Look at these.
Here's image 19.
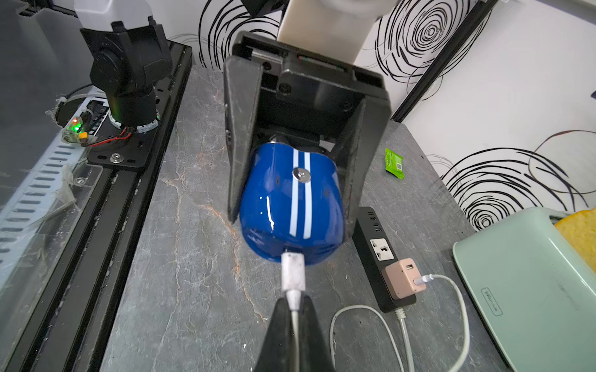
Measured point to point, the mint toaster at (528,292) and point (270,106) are 18 in apart.
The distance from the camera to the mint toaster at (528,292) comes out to 13 in.
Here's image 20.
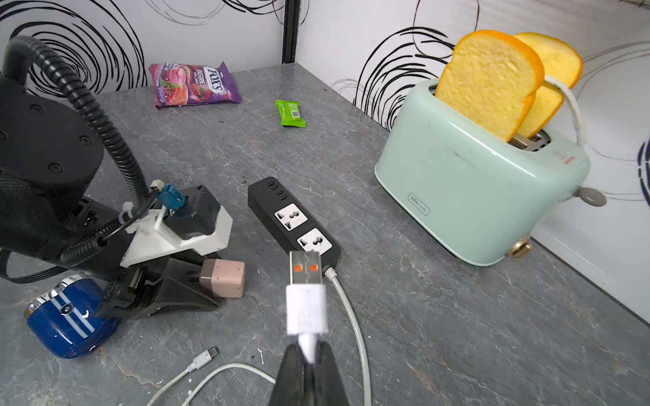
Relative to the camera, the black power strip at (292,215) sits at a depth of 14 in.
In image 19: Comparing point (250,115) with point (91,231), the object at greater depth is point (91,231).
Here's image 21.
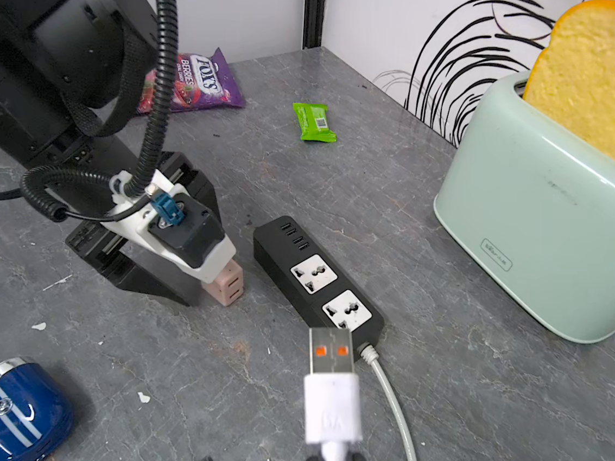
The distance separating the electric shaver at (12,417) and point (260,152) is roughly 15 in.
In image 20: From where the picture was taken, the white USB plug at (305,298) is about 4 in away.
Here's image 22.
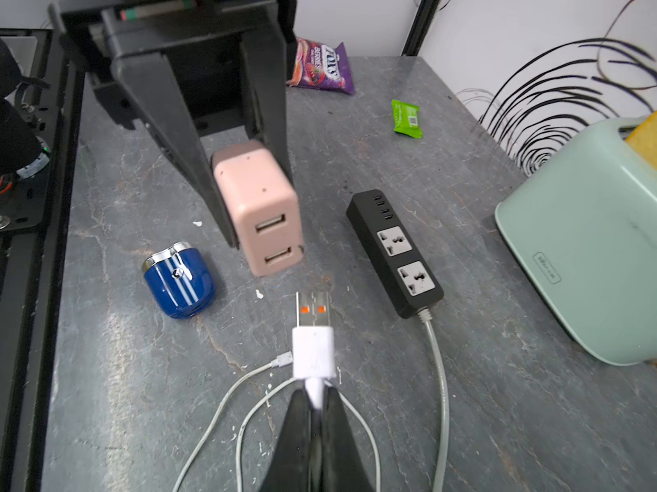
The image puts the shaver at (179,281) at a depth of 10 in.
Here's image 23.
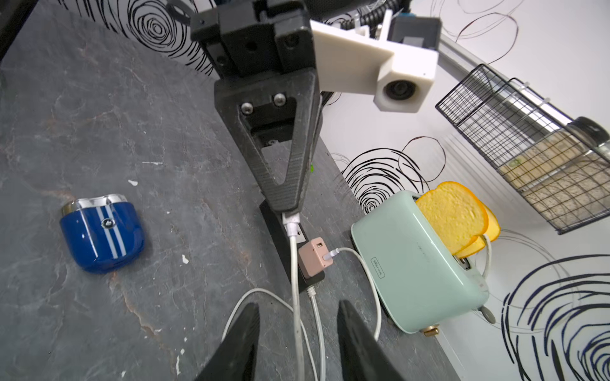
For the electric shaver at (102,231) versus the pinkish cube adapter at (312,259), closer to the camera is the electric shaver.
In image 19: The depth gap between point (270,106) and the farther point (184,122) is 10 in.
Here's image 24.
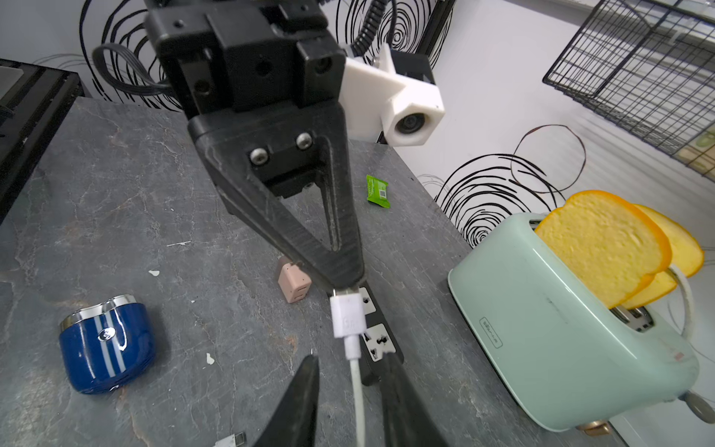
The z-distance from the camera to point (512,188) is 20 in.
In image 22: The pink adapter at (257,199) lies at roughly 4 in from the camera.
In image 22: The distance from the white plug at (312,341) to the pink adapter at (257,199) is 2 in.
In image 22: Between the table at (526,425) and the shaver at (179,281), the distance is 15 in.
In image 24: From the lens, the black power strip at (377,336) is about 12 in away.
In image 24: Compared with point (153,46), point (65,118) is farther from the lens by 12 in.
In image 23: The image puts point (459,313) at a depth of 14 in.
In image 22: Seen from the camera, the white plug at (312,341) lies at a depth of 4 in.
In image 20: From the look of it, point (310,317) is 4 in from the camera.
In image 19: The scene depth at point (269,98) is 6 in.
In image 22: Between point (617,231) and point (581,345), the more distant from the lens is point (581,345).
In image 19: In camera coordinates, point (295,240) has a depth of 4 in.
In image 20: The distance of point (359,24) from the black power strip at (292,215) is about 19 in.
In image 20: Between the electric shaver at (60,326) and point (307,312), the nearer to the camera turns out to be point (307,312).
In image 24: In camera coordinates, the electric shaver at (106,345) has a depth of 8 in.
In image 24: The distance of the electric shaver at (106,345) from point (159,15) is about 10 in.
